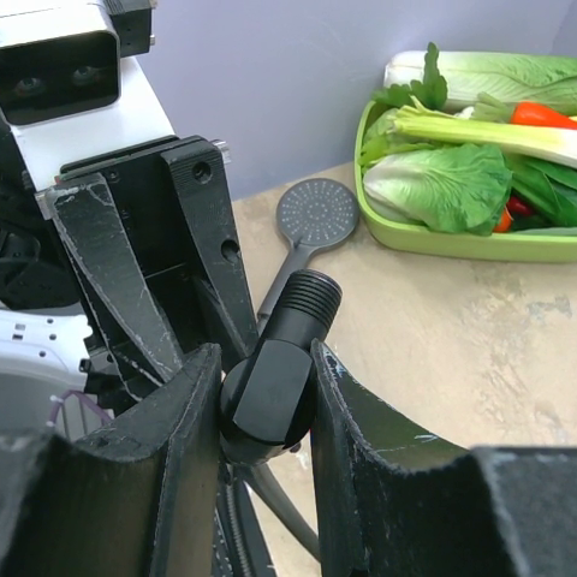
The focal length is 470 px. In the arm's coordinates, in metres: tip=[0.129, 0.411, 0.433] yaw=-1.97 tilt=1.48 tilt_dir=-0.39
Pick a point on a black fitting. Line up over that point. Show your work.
Black fitting: pixel (267, 393)
Spot straight below the gripper: (301, 538)
Gap right in the image ≈ 0.003 m
Gap up in the image ≈ -0.023 m, after correcting for the viewing angle (in raw pixels, the point is above the landing spot)
Image right, in the arm's axes = (cos(yaw), sin(yaw)) = (cos(-1.97), sin(-1.97)) = (-0.389, -0.921)
Image up, in the arm's axes = (-sin(yaw), cos(yaw)) = (0.921, -0.389)
Move = gap right × image right + gap up × image up = 0.003 × (-0.389, -0.921) + (-0.023) × (0.921, -0.389) = (-0.022, 0.006) m
Goal = tip + move = (0.129, 0.411) + (-0.022, 0.006) = (0.107, 0.417) m
Length of the move = √((-0.022)² + 0.006²) = 0.023 m
Lined up already (within 0.02 m)? 0.023 ≥ 0.02, so no
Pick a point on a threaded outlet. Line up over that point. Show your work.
Threaded outlet: pixel (313, 293)
Spot straight below the gripper: (301, 538)
Gap right in the image ≈ 0.015 m
Gap up in the image ≈ 0.017 m
Image right, in the arm's axes = (cos(yaw), sin(yaw)) = (cos(-1.97), sin(-1.97)) = (-0.389, -0.921)
Image up, in the arm's axes = (-sin(yaw), cos(yaw)) = (0.921, -0.389)
Move = gap right × image right + gap up × image up = 0.015 × (-0.389, -0.921) + 0.017 × (0.921, -0.389) = (0.010, -0.020) m
Goal = tip + move = (0.129, 0.411) + (0.010, -0.020) = (0.139, 0.391) m
Length of the move = √(0.010² + (-0.020)²) = 0.022 m
Lined up already (within 0.02 m)? 0.022 ≥ 0.02, so no
